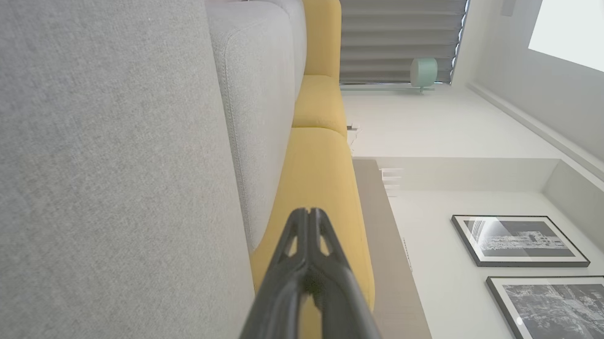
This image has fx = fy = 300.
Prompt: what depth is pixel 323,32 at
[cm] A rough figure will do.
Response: 274 centimetres

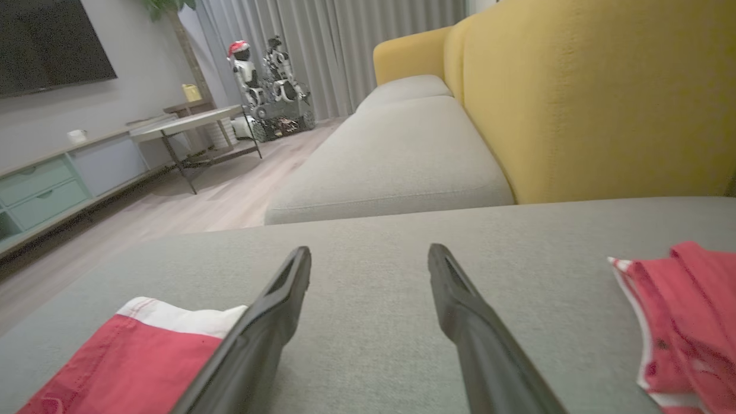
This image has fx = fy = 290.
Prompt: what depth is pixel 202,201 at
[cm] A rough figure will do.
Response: 187 centimetres

